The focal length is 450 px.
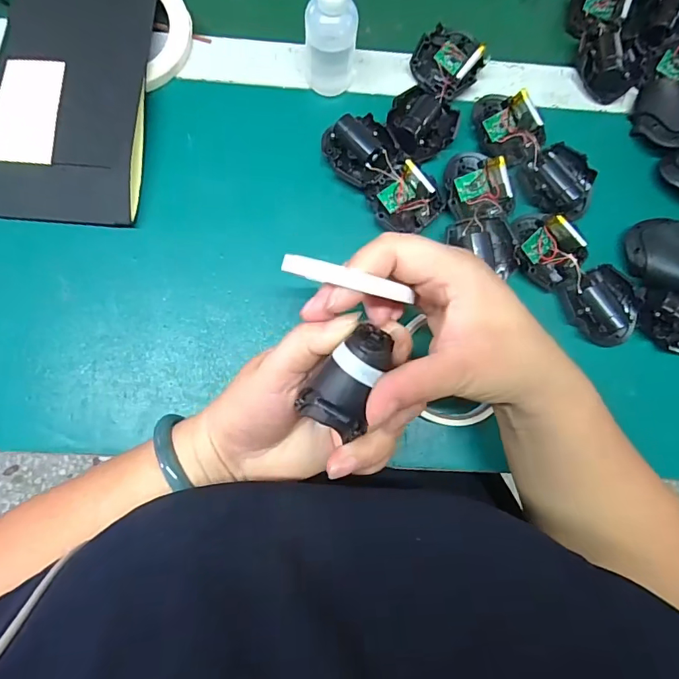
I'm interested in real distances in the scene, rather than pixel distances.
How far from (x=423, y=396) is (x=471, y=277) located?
0.208 feet

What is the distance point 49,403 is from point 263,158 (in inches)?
9.72

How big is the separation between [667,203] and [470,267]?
0.877 feet

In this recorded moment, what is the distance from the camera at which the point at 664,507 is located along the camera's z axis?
10.18 inches

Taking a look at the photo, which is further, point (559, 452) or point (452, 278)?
point (559, 452)

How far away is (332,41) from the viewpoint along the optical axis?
1.050ft

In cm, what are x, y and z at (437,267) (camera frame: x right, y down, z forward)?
(4.8, -3.5, 22.2)

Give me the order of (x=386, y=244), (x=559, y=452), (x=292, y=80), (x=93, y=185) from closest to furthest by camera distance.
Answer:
1. (x=386, y=244)
2. (x=559, y=452)
3. (x=93, y=185)
4. (x=292, y=80)

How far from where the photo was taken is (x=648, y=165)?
0.38 m

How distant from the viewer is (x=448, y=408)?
34.0cm

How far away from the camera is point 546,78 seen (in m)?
0.38

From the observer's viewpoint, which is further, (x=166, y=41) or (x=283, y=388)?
(x=166, y=41)

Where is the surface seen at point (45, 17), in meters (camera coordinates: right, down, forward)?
(-0.212, -0.233, 0.328)

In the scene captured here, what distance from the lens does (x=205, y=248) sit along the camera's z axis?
1.154ft

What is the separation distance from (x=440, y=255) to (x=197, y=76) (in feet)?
0.90

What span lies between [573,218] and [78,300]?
0.40 m

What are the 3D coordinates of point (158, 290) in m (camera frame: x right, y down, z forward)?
(-0.136, -0.037, 0.343)

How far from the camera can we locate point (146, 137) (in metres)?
0.35

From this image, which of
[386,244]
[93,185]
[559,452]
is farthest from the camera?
[93,185]

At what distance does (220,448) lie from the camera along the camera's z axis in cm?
25.8

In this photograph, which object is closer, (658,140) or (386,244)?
(386,244)

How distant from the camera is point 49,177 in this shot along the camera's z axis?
33.3 centimetres

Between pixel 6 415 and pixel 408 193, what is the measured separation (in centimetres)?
34.1
